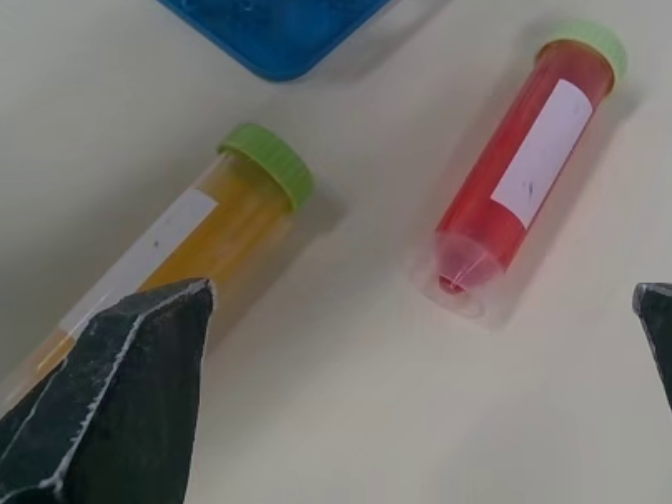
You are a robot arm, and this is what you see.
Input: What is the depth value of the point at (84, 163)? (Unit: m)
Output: 0.237 m
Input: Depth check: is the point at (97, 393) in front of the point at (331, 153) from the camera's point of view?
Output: yes
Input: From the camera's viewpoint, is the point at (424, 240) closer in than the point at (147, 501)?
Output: no
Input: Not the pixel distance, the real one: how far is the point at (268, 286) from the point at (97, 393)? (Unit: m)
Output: 0.156 m
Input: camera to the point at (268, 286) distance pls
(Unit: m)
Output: 0.223 m
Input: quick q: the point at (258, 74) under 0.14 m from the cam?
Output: no
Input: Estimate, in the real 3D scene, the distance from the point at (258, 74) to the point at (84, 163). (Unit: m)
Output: 0.073 m
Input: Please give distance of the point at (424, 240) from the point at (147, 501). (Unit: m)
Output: 0.170 m
